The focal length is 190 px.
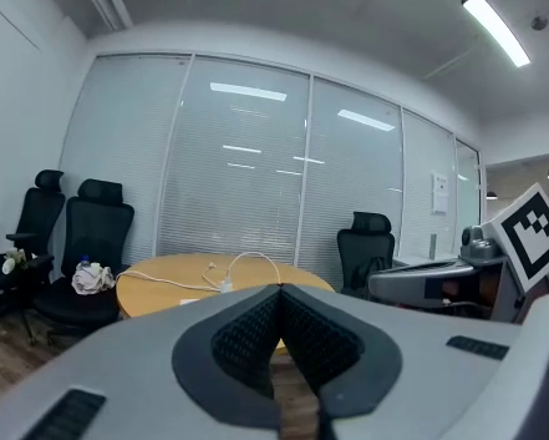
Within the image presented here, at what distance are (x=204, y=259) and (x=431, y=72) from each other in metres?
3.228

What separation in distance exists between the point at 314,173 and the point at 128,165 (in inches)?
57.29

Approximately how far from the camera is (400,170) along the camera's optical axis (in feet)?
5.244

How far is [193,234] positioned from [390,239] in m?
1.507

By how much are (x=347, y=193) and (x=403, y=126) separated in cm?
106.5

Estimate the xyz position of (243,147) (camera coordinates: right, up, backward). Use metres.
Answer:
(-0.237, 0.539, -1.327)

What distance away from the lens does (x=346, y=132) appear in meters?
1.462

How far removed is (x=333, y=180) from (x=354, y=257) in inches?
24.84

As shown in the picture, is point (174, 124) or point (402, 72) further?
point (402, 72)

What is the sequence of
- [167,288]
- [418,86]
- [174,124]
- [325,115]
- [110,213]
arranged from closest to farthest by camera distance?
[167,288] < [110,213] < [174,124] < [325,115] < [418,86]

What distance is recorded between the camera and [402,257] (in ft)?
5.317

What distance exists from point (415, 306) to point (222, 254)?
4.288 feet

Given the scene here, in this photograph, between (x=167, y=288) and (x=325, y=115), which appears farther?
(x=325, y=115)

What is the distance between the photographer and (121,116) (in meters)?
1.126

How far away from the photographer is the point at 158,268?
0.849m

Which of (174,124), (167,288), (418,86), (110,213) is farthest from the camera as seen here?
(418,86)

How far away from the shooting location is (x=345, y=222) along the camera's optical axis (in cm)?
151.7

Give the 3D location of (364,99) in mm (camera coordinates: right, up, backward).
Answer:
(874, 1151, -1475)

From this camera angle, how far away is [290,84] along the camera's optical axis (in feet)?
4.401

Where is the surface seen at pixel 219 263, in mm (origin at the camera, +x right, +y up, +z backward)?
(-331, -268, -1120)

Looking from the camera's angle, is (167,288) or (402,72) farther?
(402,72)

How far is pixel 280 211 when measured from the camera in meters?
1.417

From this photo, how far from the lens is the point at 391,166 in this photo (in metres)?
1.575
